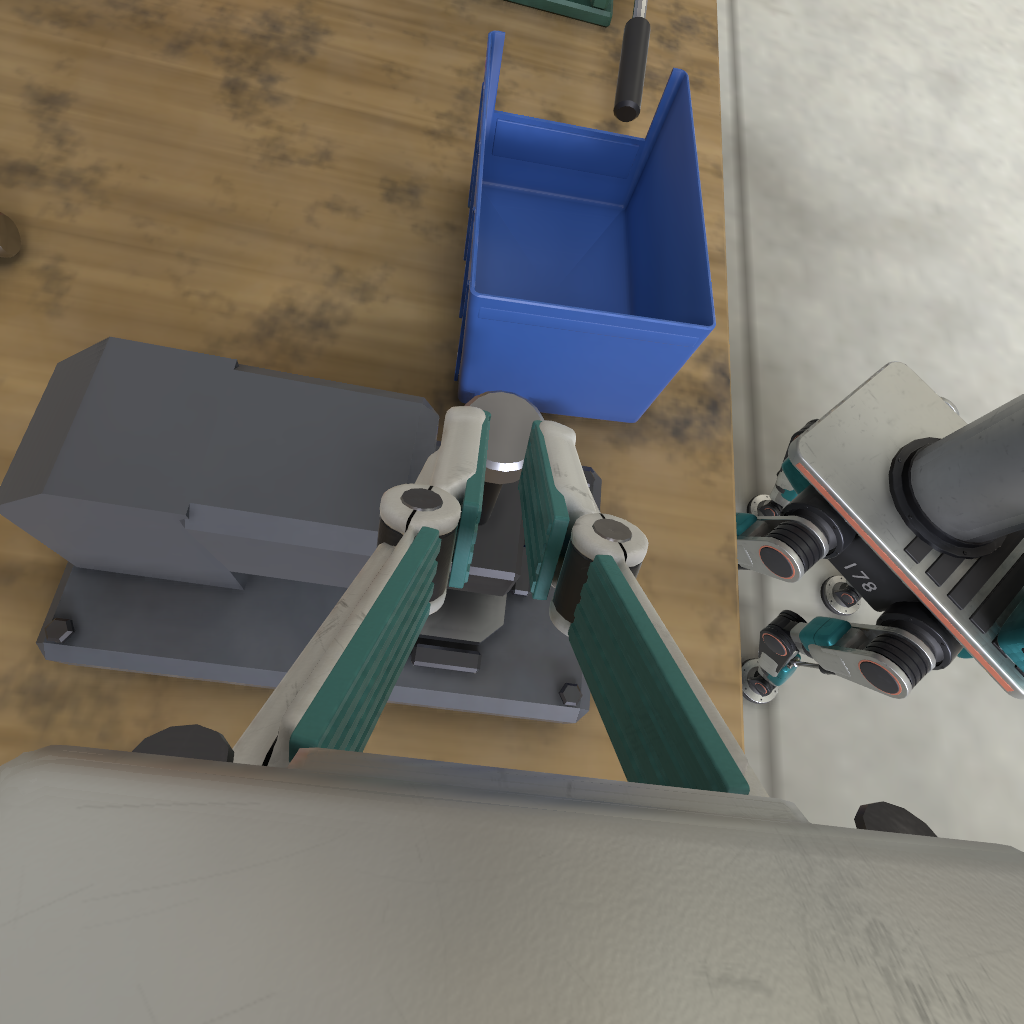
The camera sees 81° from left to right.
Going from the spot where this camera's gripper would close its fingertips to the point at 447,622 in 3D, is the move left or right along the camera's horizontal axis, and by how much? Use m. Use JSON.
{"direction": "left", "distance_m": 0.035}

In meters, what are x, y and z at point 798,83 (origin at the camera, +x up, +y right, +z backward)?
(1.561, 1.044, -2.161)

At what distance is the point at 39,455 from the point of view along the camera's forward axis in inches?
9.14

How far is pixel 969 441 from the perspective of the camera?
0.793m

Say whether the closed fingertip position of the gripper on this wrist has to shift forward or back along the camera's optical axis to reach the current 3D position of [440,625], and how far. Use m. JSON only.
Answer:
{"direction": "forward", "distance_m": 0.168}

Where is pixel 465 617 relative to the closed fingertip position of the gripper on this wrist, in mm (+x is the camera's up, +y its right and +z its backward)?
(-72, -25, -172)

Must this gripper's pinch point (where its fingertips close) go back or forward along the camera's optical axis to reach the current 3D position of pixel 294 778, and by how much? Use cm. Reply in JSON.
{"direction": "back", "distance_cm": 12.3}

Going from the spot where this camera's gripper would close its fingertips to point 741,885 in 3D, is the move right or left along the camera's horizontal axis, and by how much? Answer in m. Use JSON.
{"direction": "right", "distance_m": 0.021}

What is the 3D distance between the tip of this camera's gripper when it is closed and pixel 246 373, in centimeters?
13.9

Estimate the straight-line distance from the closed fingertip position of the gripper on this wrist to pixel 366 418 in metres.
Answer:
0.100

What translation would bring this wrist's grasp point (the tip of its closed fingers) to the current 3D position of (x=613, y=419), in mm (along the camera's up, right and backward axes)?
(62, 81, -293)

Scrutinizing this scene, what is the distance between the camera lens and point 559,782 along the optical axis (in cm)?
6.1

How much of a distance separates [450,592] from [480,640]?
33 mm

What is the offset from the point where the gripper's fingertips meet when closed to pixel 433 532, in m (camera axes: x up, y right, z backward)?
(-0.015, -0.014, 0.055)

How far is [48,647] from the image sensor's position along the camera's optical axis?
0.316 m

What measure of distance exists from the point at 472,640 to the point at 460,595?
0.027 meters

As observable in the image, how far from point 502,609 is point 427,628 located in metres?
0.045

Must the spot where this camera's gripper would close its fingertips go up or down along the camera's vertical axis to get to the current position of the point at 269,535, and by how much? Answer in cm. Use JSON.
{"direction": "down", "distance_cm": 2.0}

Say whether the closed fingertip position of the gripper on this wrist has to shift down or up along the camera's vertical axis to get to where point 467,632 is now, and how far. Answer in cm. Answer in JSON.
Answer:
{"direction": "down", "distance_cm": 8.0}

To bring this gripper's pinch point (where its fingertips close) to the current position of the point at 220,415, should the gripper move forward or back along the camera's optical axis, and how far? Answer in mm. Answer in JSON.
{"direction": "forward", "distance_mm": 66}
